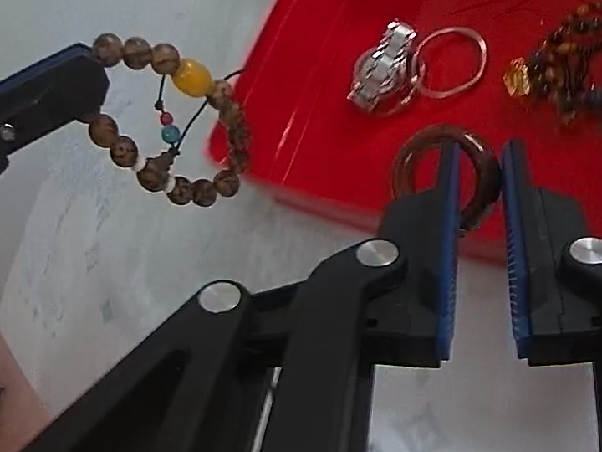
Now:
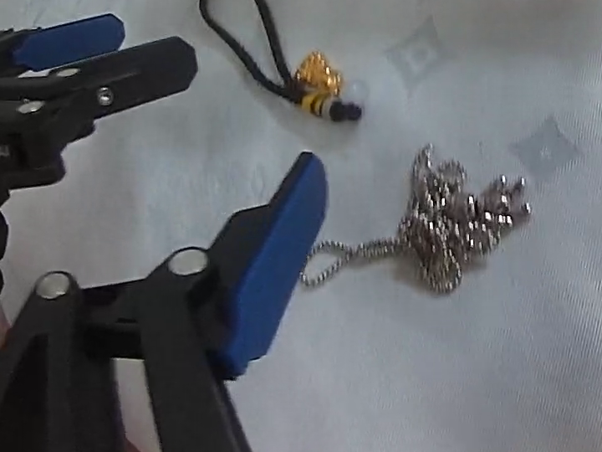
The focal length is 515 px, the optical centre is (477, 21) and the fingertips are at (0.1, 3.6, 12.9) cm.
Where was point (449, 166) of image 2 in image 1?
out of view
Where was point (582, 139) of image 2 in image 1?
out of view
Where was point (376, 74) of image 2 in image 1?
[387, 441]
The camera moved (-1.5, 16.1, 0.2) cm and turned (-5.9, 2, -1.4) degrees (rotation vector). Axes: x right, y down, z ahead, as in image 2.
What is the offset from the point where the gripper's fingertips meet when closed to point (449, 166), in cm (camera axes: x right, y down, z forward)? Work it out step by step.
Match in image 1: out of view, so can't triangulate
Depth ≈ 17.1 cm
Right of the camera = (x − centre x) × depth / focal length = (449 − 477) × 17.1 / 515 = -0.9 cm
Down from the camera = (y − centre y) × depth / focal length = (166 − 21) × 17.1 / 515 = 4.8 cm
From the fingertips = (right, down, depth) − fingertips = (-0.9, 4.8, 17.1) − (0.1, 3.6, 12.9) = (-1.0, 1.2, 4.2) cm
Between the fingers? no
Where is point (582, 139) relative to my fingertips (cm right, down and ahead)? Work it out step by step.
Match in image 1: out of view, so can't triangulate
Depth ≈ 16.1 cm
Right of the camera ≈ 3.4 cm
Down from the camera ≈ 3.8 cm
From the fingertips = (right, down, depth) − fingertips = (3.4, 3.8, 16.1) − (0.1, 3.6, 12.9) = (3.3, 0.2, 3.2) cm
Between the fingers? no
